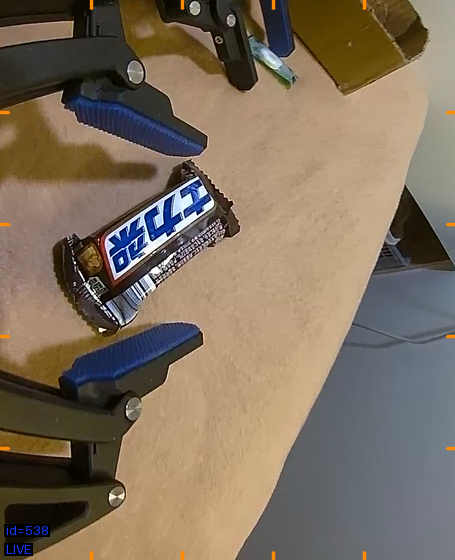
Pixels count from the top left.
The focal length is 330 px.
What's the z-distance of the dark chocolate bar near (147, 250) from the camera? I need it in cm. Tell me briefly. 12.1 cm from the camera.
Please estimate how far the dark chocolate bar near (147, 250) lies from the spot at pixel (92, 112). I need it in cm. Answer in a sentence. They're about 6.2 cm apart.
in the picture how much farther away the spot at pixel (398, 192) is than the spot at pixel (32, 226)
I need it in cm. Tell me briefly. Estimated 13.2 cm.
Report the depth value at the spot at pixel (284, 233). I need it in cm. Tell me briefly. 17.5 cm, roughly.
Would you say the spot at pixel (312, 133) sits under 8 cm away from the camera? no
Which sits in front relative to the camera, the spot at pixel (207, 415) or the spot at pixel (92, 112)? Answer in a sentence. It's the spot at pixel (92, 112).
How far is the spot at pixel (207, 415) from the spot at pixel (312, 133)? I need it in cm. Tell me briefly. About 18.0 cm, straight-line.
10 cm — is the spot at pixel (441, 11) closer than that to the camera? no
